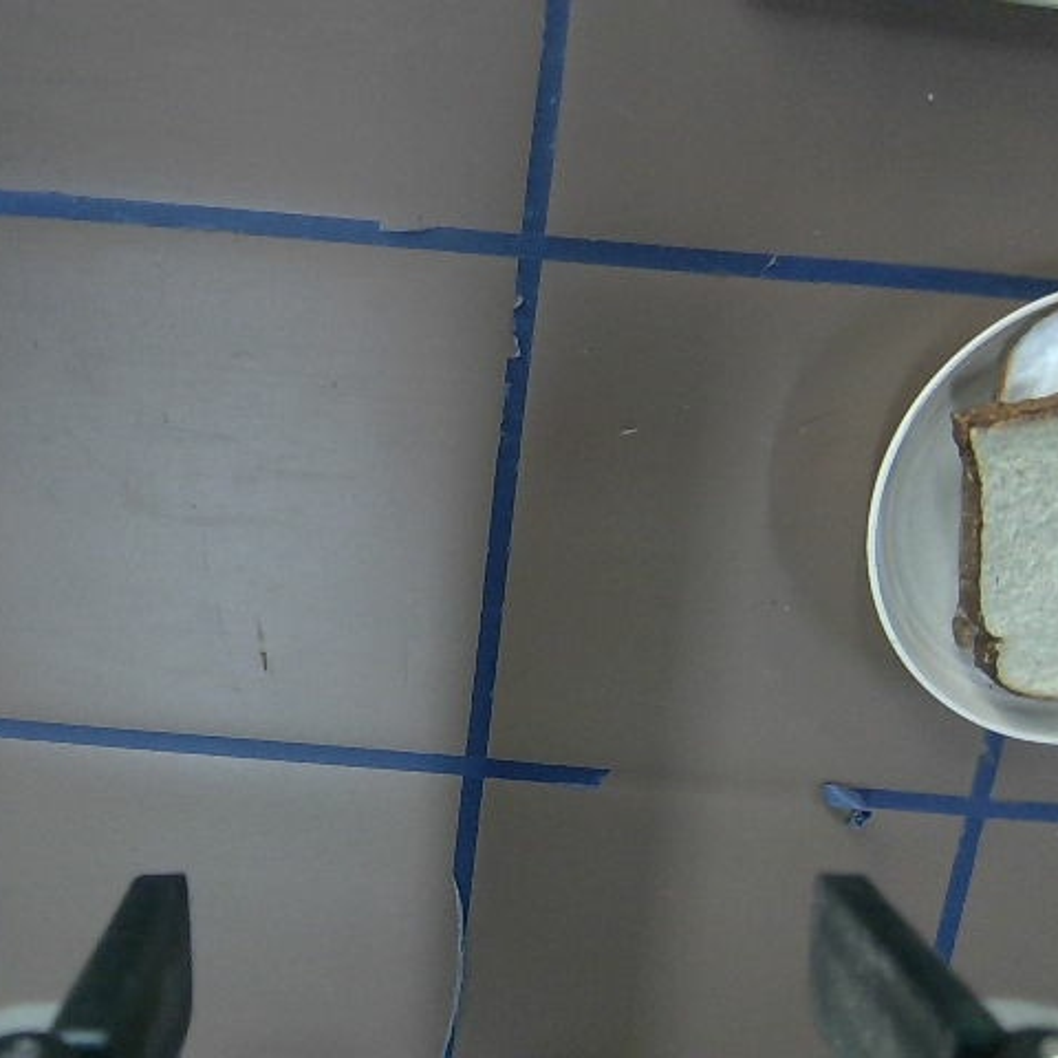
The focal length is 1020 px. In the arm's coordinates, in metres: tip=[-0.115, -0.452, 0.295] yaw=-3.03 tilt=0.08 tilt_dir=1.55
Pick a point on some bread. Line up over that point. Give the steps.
Bread: at (1032, 622)
Spot straight below the gripper: (453, 533)
Offset right in the picture ≈ 0.240 m
Offset up in the picture ≈ -0.036 m
Picture right, in the arm's axes = (cos(yaw), sin(yaw)) = (cos(-3.03), sin(-3.03)) = (-0.994, -0.111)
Picture up, in the arm's axes = (-sin(yaw), cos(yaw)) = (0.111, -0.994)
Move = offset right · picture right + offset up · picture up = 0.240 · (-0.994, -0.111) + (-0.036) · (0.111, -0.994) = (-0.243, 0.009) m
Target = tip + move = (-0.115, -0.452) + (-0.243, 0.009) = (-0.358, -0.443) m
Length of the move = √((-0.243)² + 0.009²) = 0.243 m
Lined up to begin with (within 0.02 m)? 0.243 ≥ 0.02, so no
